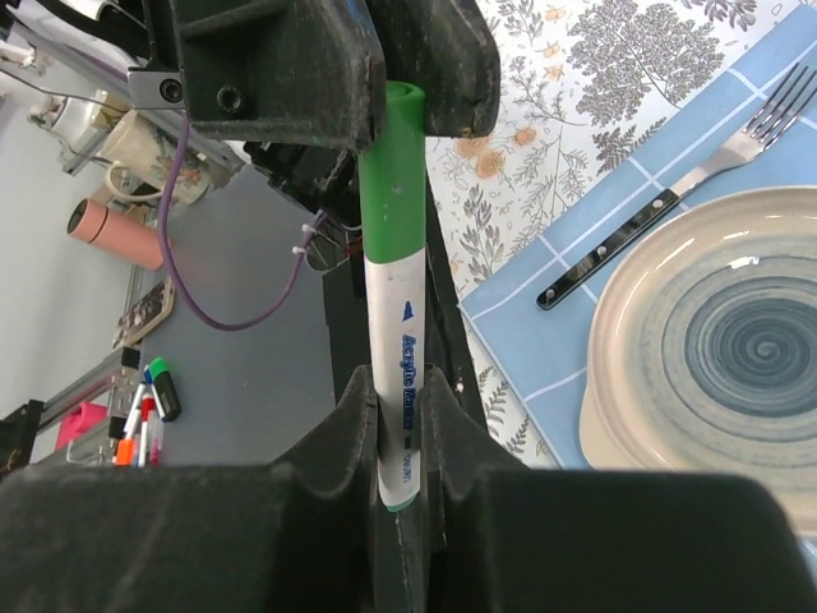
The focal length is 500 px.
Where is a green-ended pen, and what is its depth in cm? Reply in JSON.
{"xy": [392, 169], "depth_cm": 9.1}
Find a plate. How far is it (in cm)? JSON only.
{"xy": [702, 351], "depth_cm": 28.7}
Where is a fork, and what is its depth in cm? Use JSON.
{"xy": [779, 114], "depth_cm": 31.3}
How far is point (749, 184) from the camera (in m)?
0.312
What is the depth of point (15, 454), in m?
0.802
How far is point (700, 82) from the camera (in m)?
0.361
